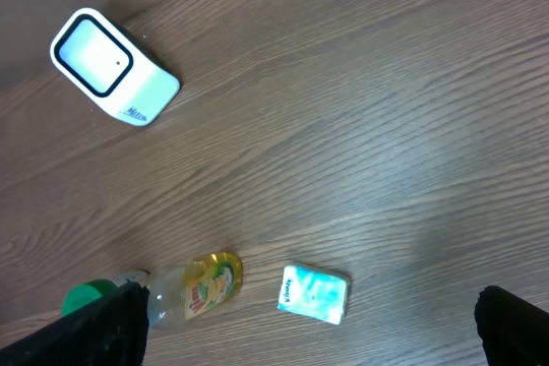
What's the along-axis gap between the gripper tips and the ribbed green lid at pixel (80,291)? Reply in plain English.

Along the gripper's pointing direction, the ribbed green lid at pixel (80,291) lies ahead of the fingertips by 21.9 centimeters.

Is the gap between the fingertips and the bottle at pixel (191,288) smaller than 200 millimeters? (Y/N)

N

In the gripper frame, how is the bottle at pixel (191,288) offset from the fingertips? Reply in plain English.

In the gripper's own frame, the offset from the fingertips to the bottle at pixel (191,288) is 12.8 centimeters to the left, 16.0 centimeters down and 17.9 centimeters forward.

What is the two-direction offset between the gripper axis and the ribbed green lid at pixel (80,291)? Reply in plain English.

The alignment correction needed for the ribbed green lid at pixel (80,291) in gripper coordinates is 28.0 centimeters to the left and 20.3 centimeters down.

